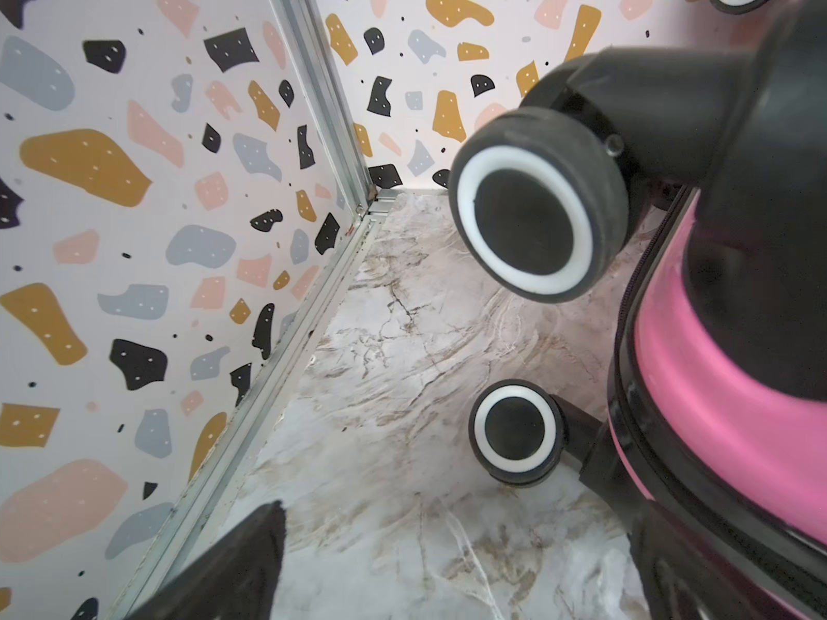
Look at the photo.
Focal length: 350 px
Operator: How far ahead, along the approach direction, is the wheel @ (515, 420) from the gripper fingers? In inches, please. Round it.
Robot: 4 inches or so.
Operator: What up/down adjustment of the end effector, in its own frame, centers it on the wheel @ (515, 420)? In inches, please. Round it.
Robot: The gripper should go 2 inches down.
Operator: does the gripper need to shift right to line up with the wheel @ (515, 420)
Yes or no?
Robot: Yes
